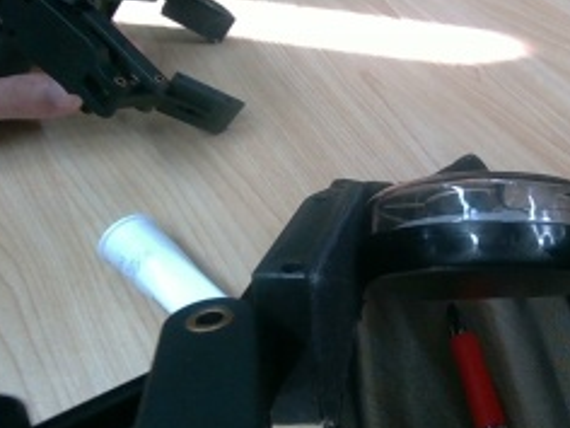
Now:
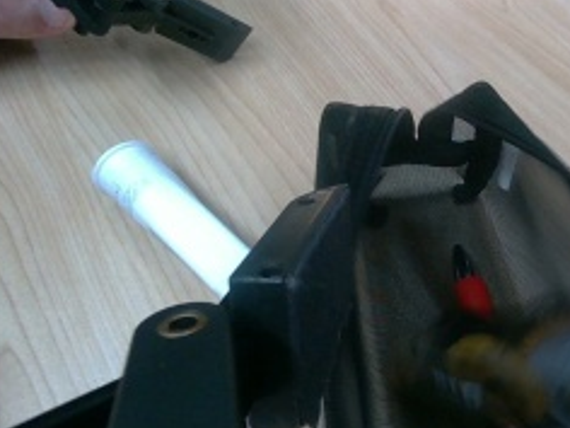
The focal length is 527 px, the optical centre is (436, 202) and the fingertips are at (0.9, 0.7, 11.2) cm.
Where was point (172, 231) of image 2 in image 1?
[171, 296]
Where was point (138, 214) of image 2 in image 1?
[141, 282]
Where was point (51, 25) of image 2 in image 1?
[60, 106]
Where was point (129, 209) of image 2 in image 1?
[132, 278]
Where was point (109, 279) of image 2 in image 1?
[112, 344]
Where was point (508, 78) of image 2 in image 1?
[481, 144]
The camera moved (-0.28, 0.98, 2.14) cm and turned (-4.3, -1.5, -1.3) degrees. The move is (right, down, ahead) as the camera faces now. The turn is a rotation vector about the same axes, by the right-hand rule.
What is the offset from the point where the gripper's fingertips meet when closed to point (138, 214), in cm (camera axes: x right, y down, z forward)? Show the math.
In image 1: (141, 282)
Lens distortion: small
With the camera's turn undone = (141, 282) rotated by (4.3, 1.5, 1.3) degrees = (160, 235)
Disparity in x = 160 - 138 = 22 px
Pixels from centre = 160 - 436 = -276 px
Depth = (focal length * move right - pixels from centre * move ahead) / disparity = (527 * (-0.28) - (-276) * 2.14) / 22 = (-147.56 - (-590.64)) / 22 = 443.08 / 22 = 20.1 cm
Right of the camera = (x - centre x) * depth / focal length = (138 - 436) * 20.1 / 527 = -11.4 cm
Down from the camera = (y - centre y) * depth / focal length = (214 - 202) * 20.1 / 527 = 0.5 cm
Offset = (right, down, depth) - fingertips = (-11.4, 0.5, 20.1) - (0.9, 0.7, 11.2) = (-12.3, -0.2, 8.9) cm
Between the fingers? no
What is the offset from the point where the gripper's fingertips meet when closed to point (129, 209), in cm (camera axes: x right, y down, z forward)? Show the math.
In image 1: (132, 278)
Lens distortion: small
With the camera's turn undone = (132, 278) rotated by (4.3, 1.5, 1.3) degrees = (151, 231)
Disparity in x = 151 - 129 = 22 px
Pixels from centre = 151 - 436 = -285 px
Depth = (focal length * move right - pixels from centre * move ahead) / disparity = (527 * (-0.28) - (-285) * 2.14) / 22 = (-147.56 - (-609.9)) / 22 = 462.34 / 22 = 21.0 cm
Right of the camera = (x - centre x) * depth / focal length = (129 - 436) * 21.0 / 527 = -12.2 cm
Down from the camera = (y - centre y) * depth / focal length = (209 - 202) * 21.0 / 527 = 0.3 cm
Offset = (right, down, depth) - fingertips = (-12.2, 0.3, 21.0) - (0.9, 0.7, 11.2) = (-13.1, -0.4, 9.8) cm
Between the fingers? no
